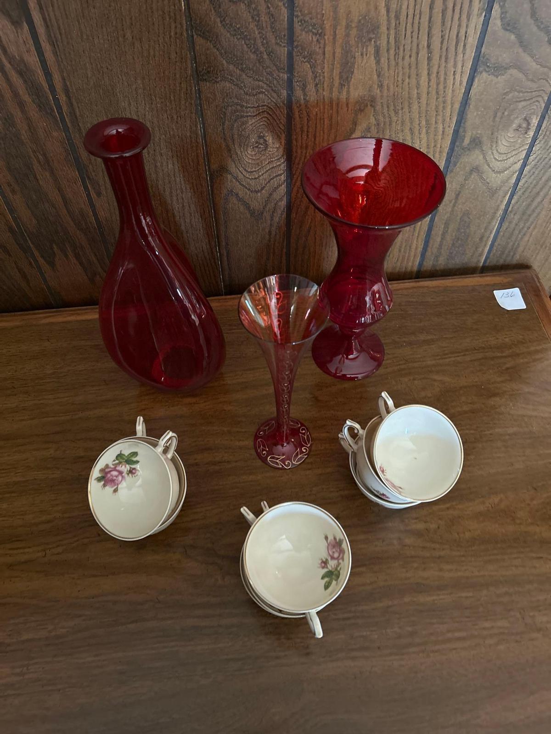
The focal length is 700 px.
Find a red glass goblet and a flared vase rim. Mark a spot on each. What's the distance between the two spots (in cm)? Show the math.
Red glass goblet: at (366, 237), depth ≈ 65.0 cm
Flared vase rim: at (373, 226), depth ≈ 59.5 cm
Difference across the image ≈ 0.2 cm
Depth difference = 65.0 - 59.5 = 5.5 cm
Distance = √(difference across the image² + depth difference²) = √(0.2² + 5.5²) = 5.5 cm
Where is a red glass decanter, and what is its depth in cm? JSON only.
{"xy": [150, 278], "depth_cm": 66.7}
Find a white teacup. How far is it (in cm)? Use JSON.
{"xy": [297, 559], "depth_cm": 61.3}
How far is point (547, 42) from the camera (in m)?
0.663
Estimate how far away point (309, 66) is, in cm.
65.9
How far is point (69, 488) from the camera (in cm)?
68.0
